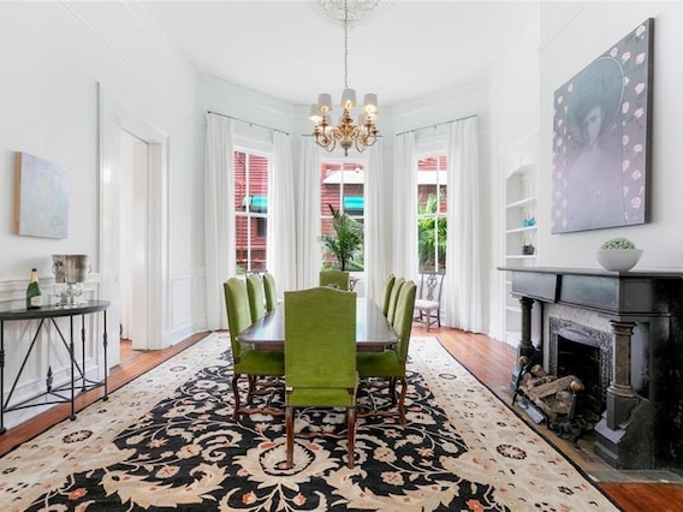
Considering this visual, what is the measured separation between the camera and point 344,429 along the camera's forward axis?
2549 millimetres

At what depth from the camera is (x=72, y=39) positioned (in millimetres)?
3249

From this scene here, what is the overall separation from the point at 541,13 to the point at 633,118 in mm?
1879

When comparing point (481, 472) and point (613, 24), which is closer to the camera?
point (481, 472)

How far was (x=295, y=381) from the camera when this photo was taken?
2106mm

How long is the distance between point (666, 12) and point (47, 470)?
165 inches

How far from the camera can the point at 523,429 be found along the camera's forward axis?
8.47ft

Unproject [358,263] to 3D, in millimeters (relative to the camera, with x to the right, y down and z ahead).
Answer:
(304, 137, 6694)

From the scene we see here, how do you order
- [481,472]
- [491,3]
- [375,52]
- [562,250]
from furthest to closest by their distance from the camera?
1. [375,52]
2. [491,3]
3. [562,250]
4. [481,472]

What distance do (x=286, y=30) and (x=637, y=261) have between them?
4215 mm

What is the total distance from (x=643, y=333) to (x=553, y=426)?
91 centimetres

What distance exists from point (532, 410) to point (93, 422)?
3.16 meters

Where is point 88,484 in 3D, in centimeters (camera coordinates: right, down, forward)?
(-128, 115, 192)

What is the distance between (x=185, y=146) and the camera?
544cm

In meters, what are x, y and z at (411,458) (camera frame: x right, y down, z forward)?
(0.40, 1.16, 2.18)

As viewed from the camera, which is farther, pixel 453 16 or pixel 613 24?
pixel 453 16

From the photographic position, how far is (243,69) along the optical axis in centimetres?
542

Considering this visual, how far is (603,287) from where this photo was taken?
212 cm

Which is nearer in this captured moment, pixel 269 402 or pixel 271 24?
pixel 269 402

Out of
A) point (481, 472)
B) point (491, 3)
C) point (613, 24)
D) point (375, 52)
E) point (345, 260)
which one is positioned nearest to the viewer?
point (481, 472)

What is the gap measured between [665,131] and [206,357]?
4.41 m

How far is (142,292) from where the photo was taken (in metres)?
4.76

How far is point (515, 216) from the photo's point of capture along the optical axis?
5224 mm
